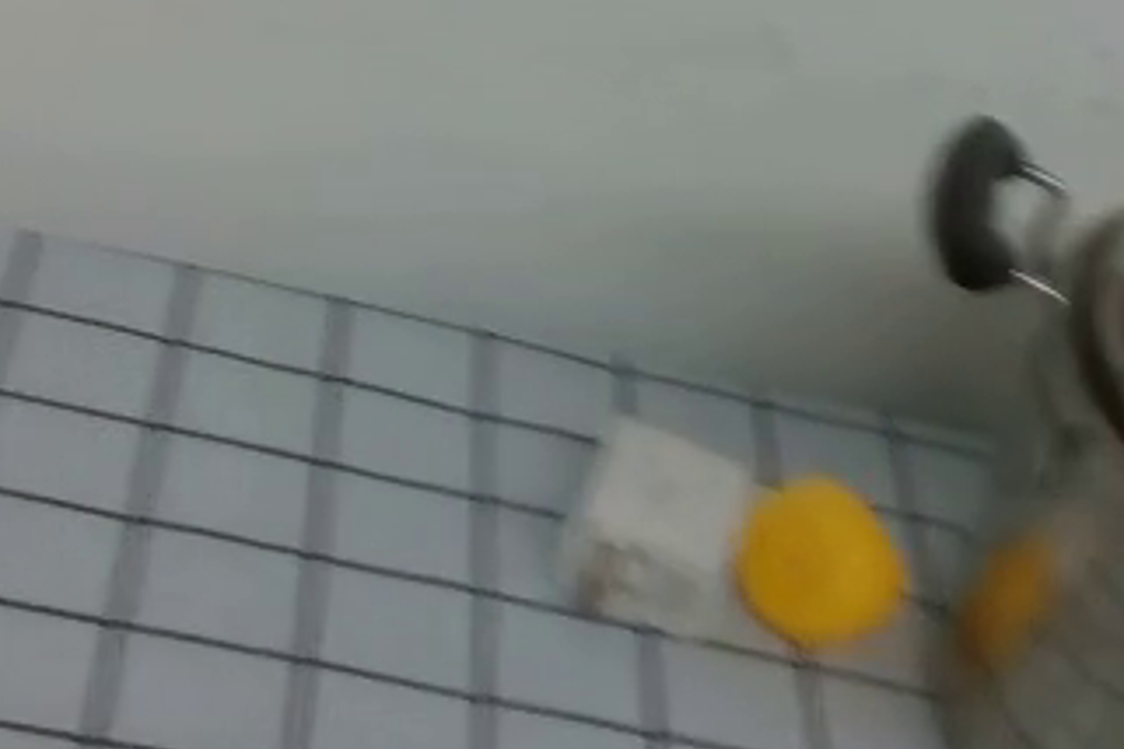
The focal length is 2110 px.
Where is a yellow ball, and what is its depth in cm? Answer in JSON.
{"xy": [817, 561], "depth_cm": 64.9}
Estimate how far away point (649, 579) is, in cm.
64.2
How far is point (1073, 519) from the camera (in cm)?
58.3
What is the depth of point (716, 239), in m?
0.759
